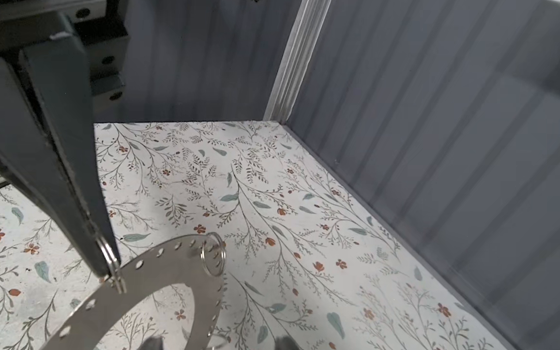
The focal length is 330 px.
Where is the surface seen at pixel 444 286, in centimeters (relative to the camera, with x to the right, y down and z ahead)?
(23.9, 15.7, 55.0)

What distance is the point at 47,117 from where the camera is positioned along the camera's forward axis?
99 millimetres

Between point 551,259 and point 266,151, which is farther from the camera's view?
point 266,151

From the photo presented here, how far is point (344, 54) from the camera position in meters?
0.712

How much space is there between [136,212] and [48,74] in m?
0.366

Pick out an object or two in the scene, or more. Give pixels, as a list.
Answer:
- large flat perforated metal ring (74,328)

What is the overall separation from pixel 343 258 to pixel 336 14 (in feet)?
1.583

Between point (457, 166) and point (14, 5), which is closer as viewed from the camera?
point (14, 5)

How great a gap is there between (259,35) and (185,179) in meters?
0.370

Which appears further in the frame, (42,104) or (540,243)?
(540,243)

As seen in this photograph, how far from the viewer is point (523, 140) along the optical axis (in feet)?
1.648

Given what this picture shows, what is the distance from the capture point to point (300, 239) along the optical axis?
515mm

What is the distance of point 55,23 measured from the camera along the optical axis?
10.3 cm

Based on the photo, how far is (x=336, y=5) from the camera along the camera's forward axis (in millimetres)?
717

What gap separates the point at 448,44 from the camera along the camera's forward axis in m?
0.561

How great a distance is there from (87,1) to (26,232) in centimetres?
34.9

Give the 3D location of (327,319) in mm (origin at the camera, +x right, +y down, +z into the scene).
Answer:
(53, 165, 419)

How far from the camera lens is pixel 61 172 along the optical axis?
0.103 m
